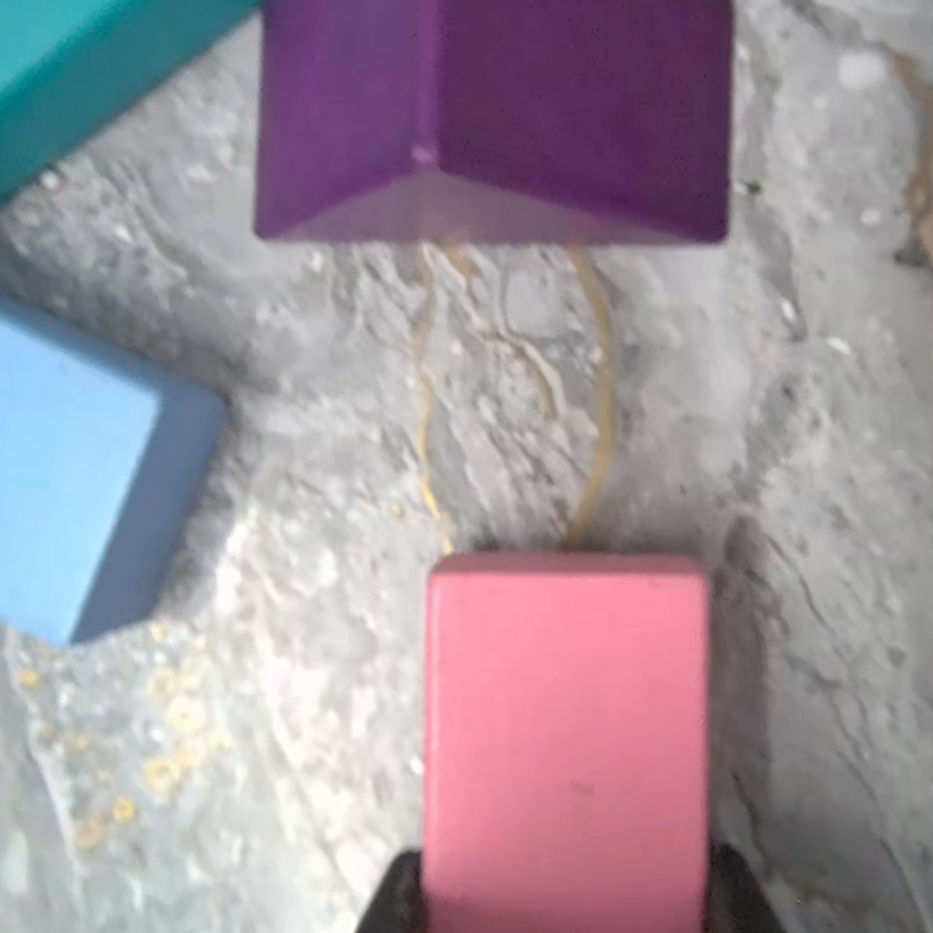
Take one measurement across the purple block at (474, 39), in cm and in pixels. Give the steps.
True size ~ 5.3 cm
Opposite edges: (264, 36), (732, 44)
Size in pixels = sqrt((732 - 264)**2 + (44 - 36)**2) = 468 px
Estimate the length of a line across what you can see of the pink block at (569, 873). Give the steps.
True size ~ 2.7 cm
Opposite edges: (424, 872), (705, 874)
Size in pixels = sqrt((705 - 424)**2 + (874 - 872)**2) = 281 px
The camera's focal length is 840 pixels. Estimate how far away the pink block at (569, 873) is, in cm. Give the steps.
Depth = focal length * true size / size in pixels = 840 * 2.7 / 281 = 8.1 cm
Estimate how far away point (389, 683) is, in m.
0.097
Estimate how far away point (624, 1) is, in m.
0.086
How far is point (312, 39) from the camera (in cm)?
9.0
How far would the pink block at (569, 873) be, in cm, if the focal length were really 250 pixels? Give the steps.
Depth = focal length * true size / size in pixels = 250 * 2.7 / 281 = 2.4 cm
